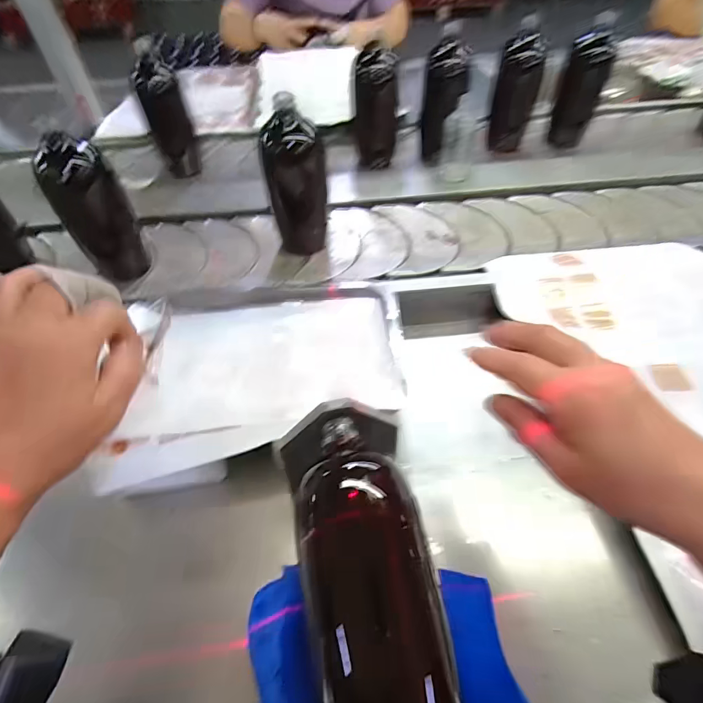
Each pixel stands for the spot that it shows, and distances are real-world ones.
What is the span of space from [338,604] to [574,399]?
177mm

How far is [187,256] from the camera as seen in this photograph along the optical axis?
614 millimetres

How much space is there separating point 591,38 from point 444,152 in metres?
0.315

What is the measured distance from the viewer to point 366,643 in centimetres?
23.7

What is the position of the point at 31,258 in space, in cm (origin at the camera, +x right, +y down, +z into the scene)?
(-45.2, -13.2, 59.0)

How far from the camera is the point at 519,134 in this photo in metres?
0.790

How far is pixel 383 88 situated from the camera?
0.691 metres

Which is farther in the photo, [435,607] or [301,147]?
[301,147]

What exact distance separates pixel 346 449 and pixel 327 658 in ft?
0.408

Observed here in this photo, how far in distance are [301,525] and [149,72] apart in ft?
2.453

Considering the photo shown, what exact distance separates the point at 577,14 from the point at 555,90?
0.360 ft

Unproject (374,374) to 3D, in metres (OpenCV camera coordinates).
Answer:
(0.024, 0.024, 0.424)

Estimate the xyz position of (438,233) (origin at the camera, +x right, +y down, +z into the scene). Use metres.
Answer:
(0.134, -0.181, 0.643)

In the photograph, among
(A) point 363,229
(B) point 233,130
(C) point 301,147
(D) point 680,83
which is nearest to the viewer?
(C) point 301,147

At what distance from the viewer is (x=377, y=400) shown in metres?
0.407

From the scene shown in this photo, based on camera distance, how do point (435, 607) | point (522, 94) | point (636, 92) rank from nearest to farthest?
point (435, 607) < point (522, 94) < point (636, 92)

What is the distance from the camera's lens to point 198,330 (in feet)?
1.510

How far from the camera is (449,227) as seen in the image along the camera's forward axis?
64.9cm

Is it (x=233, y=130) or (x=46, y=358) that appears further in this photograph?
(x=233, y=130)

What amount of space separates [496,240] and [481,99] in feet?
1.065

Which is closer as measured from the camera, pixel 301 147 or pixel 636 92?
pixel 301 147

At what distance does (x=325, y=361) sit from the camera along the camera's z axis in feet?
1.446

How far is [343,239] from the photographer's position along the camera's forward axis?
25.22 inches
